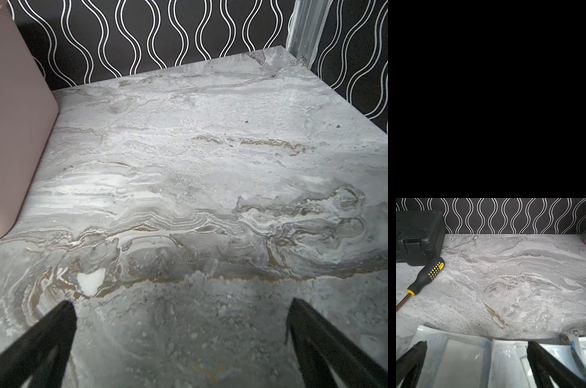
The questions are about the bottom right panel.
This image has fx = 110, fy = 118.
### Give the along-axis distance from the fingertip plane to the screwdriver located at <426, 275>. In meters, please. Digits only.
0.132

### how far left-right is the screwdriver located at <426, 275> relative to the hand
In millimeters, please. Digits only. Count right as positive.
-99

